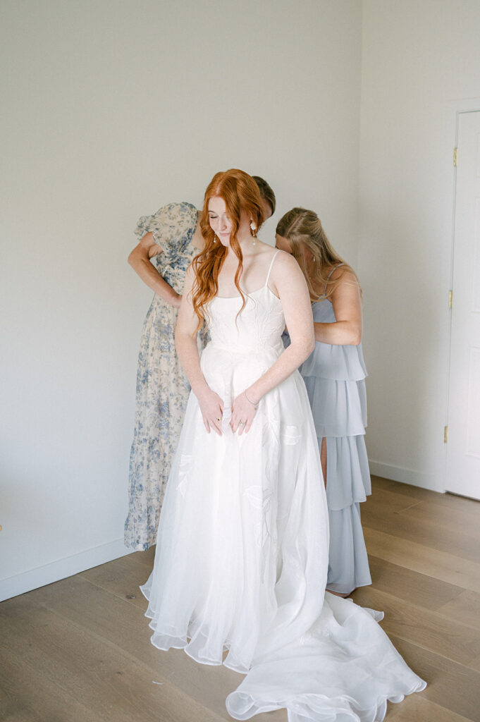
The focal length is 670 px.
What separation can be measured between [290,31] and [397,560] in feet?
9.35

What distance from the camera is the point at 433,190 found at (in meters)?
3.86

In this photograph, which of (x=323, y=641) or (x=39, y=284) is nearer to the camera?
(x=323, y=641)

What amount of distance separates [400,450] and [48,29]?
9.84ft

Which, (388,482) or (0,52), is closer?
(0,52)

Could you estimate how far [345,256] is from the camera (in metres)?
4.23

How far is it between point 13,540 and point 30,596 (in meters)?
0.25

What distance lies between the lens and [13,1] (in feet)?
8.44

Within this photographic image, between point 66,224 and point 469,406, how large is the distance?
2.44 m

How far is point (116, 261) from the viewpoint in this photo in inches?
119

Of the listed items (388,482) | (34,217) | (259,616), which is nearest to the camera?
(259,616)

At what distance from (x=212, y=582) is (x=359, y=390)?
1.01 metres

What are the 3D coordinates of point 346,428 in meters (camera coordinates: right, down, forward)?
(0.43, 0.27, 2.73)

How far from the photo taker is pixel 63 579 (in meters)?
2.96

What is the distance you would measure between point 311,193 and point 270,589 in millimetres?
2474

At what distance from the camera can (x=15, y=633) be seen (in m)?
2.51

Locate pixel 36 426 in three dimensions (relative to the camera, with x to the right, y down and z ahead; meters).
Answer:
(-0.86, 0.28, 2.81)

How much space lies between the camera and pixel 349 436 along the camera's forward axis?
277cm

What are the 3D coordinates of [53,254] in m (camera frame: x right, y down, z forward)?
(-0.78, -0.45, 2.80)

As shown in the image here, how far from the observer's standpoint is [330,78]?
3969 millimetres

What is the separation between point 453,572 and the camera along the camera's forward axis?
2.99m

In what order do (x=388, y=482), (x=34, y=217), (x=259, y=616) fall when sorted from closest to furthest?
(x=259, y=616), (x=34, y=217), (x=388, y=482)

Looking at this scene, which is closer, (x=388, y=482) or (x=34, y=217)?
(x=34, y=217)
